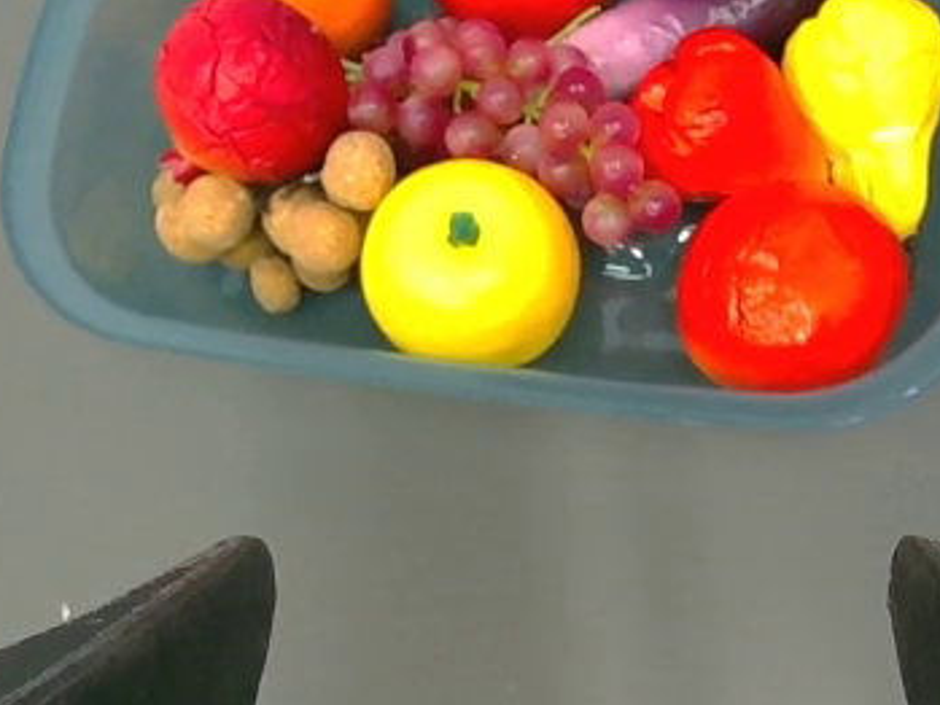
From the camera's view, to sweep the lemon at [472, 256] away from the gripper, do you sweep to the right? no
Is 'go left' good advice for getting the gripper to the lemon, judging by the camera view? yes
